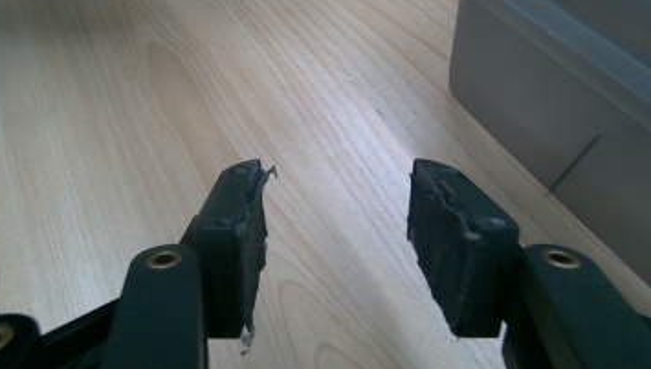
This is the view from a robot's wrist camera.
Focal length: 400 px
(1) From where the camera is, is the surface at [79, 353] the more distant one compared to the surface at [505, 155]? Answer yes or no.
Solution: no
(2) Which one is deeper in the image, the surface at [105, 162] or the surface at [479, 164]?
Solution: the surface at [105, 162]
(3) How do the surface at [516, 37] and the surface at [257, 144] compare, which is closer to the camera?
Solution: the surface at [516, 37]
(4) Report the point-to-point distance between the surface at [105, 162] and the surface at [642, 6]. Give it in cm.
Solution: around 26.0 centimeters
(5) How far away from the viewer does the surface at [642, 6] sit (cm)?
Solution: around 16.6 centimeters
